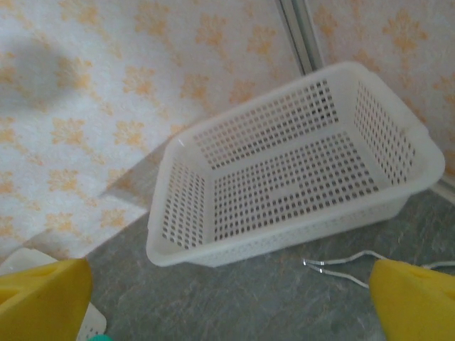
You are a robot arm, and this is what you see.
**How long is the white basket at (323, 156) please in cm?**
I'd put the white basket at (323, 156) at 35.0 centimeters.

